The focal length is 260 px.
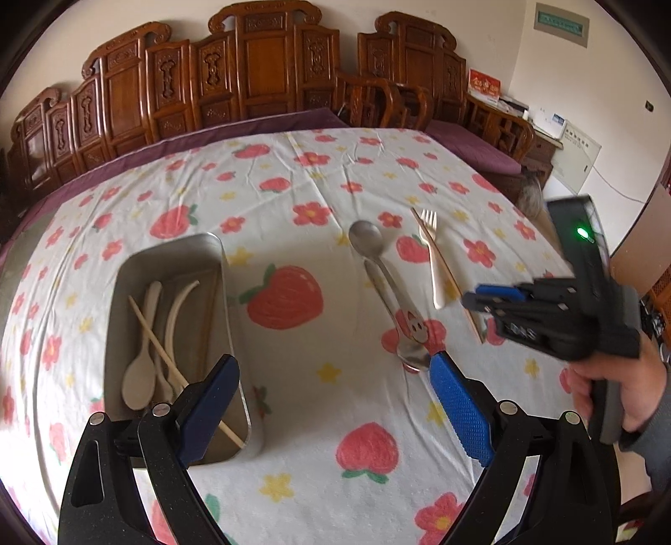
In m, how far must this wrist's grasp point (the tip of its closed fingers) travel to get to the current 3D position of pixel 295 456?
0.109

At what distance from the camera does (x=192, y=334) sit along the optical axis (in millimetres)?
221

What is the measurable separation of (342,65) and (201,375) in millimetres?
1378

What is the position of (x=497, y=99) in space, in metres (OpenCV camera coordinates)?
(1.077, -1.232, 1.115)

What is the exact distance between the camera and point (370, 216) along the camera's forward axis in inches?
13.75

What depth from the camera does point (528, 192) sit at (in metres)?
1.274

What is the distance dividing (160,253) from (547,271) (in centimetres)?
54.4

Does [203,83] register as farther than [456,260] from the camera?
Yes

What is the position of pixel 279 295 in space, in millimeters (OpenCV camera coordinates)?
(-56, 11, 259)

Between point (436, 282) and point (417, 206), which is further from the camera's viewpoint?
point (417, 206)

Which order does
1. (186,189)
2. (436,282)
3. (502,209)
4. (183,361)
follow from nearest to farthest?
(183,361) < (436,282) < (186,189) < (502,209)

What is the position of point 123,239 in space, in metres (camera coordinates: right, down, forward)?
(-0.330, -0.071, 0.297)

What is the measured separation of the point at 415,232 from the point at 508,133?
120.9 cm

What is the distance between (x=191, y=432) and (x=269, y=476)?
13.3 centimetres

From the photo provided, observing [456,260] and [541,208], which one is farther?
[541,208]

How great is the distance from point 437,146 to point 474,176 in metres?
0.159

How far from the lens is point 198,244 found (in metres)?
0.236

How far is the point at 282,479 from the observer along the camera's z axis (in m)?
0.154

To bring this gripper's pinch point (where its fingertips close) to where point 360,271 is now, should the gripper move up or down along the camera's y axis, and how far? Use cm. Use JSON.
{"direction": "up", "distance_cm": 5.1}

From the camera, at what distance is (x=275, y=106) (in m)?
0.964

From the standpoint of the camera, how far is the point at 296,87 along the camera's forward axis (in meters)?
0.927

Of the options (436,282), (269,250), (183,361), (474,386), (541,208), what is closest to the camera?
(474,386)

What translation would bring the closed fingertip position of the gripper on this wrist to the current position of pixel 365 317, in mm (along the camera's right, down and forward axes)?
(30, -3, 120)

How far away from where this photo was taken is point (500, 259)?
322mm

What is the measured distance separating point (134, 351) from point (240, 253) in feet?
0.545

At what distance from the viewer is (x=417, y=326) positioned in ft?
0.810

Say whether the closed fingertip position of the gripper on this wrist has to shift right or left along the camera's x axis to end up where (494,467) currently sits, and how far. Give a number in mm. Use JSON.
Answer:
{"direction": "right", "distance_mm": 42}
